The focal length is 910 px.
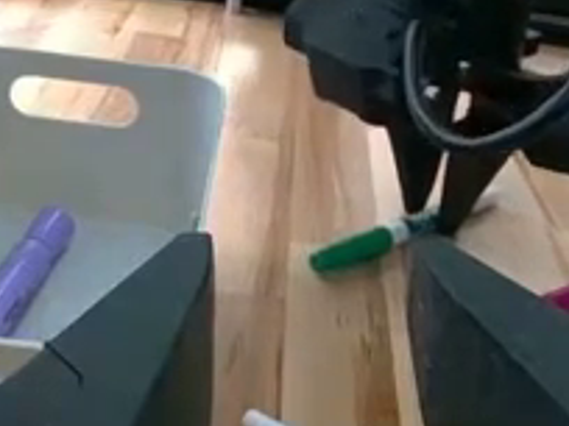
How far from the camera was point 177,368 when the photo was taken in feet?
0.246

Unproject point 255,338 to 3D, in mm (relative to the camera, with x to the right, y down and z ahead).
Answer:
(-12, 50, 373)

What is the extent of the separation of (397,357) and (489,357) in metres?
0.295

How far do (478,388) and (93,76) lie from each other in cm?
32.1

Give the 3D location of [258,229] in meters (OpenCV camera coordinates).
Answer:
(-0.013, 0.007, 0.444)

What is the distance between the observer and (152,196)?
1.350 feet

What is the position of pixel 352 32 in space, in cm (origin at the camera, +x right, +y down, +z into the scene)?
(3.0, -8.0, 39.6)

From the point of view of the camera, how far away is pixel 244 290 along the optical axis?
1.312ft

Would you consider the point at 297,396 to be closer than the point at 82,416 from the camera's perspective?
No

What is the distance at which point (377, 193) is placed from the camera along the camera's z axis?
0.491m

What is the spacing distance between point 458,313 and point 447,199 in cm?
35.5

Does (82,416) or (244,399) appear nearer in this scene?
(82,416)

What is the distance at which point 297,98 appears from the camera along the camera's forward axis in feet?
1.920

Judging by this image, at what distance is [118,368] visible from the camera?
72 millimetres

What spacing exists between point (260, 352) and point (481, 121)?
0.469ft

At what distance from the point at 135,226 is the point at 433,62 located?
154 mm

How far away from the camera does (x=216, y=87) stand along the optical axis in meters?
0.376

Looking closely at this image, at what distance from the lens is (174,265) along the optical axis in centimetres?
9.6

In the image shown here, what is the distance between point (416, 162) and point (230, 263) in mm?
105

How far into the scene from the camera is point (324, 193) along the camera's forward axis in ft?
1.588
